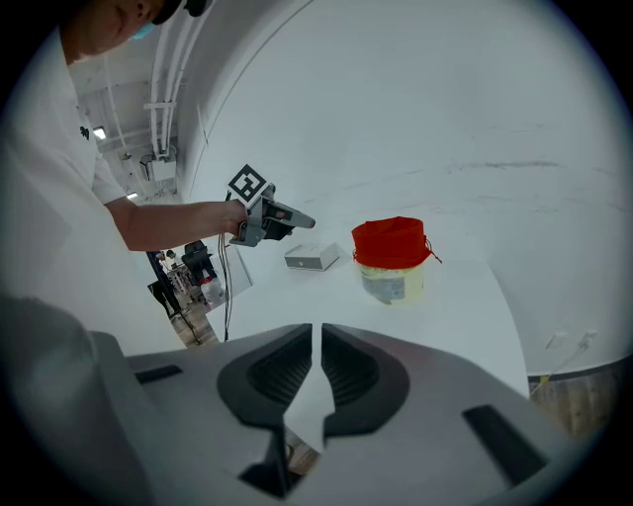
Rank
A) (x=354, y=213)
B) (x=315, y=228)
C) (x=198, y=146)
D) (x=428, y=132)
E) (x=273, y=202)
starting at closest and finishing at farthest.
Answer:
(x=273, y=202) → (x=428, y=132) → (x=354, y=213) → (x=315, y=228) → (x=198, y=146)

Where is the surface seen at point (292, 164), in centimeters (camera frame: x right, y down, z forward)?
(-12.3, -44.0, 67.4)

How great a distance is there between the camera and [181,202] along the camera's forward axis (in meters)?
3.613

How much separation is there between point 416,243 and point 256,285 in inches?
25.90

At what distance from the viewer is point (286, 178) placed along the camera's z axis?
73.3cm

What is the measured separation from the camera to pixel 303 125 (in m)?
0.549

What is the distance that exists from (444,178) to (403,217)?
199 millimetres

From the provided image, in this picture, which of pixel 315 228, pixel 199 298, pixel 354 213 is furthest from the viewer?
pixel 199 298

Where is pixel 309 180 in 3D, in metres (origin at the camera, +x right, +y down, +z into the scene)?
(-0.037, -0.339, 0.657)

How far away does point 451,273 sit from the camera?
0.359 meters

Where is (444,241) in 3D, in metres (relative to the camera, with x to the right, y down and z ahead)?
(0.436, -0.039, 0.420)

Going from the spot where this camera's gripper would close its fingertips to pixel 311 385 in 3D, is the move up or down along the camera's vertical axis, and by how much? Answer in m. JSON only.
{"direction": "down", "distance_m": 0.176}

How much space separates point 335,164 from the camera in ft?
1.802

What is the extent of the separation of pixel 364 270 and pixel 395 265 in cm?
8.4

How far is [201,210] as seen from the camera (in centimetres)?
23.7

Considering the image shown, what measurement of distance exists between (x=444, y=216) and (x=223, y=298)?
250.5 cm

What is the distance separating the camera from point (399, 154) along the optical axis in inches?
15.83

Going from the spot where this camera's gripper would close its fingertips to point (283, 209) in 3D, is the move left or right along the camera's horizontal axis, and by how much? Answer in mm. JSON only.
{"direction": "left", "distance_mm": 60}

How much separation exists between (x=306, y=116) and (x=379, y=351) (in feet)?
2.632

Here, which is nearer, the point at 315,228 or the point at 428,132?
the point at 428,132

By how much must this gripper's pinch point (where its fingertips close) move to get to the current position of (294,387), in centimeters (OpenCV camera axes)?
(-0.9, 3.9, -2.6)

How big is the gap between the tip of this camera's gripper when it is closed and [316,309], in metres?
0.323

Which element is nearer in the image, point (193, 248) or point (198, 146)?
point (198, 146)

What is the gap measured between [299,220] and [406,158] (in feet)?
1.362

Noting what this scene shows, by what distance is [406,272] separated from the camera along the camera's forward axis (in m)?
0.299

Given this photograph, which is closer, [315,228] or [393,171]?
[393,171]

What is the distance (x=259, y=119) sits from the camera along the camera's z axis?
670 mm
